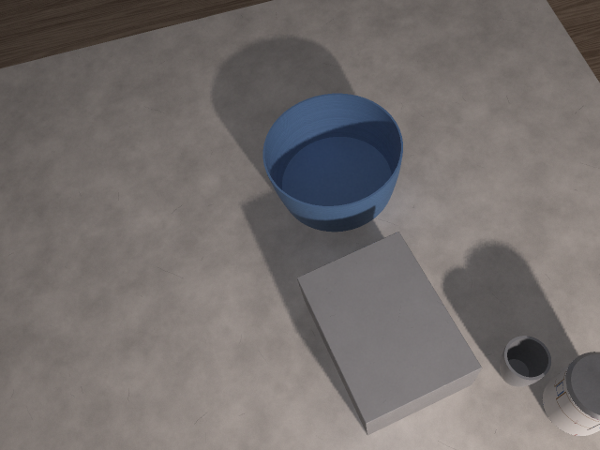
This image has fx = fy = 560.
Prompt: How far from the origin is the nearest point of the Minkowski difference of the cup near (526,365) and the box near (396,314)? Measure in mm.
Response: 32 mm.

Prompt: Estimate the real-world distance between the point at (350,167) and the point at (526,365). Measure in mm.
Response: 389 mm.

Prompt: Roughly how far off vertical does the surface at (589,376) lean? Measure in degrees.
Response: 90°.

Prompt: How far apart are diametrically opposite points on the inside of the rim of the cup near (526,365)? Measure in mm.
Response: 46 mm.

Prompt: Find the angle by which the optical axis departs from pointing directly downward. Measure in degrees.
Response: 29°.

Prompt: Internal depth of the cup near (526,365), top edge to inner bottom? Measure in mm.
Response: 67 mm.

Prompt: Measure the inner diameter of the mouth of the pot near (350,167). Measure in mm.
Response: 198 mm.

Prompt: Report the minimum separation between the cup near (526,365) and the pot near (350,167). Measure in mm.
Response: 252 mm.

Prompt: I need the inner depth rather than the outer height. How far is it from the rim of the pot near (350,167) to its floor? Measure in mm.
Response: 90 mm.

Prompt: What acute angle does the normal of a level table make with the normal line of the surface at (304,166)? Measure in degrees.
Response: 0°.

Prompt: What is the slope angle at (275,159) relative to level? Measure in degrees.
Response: 82°.

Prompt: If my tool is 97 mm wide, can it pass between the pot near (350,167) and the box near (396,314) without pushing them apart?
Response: No.

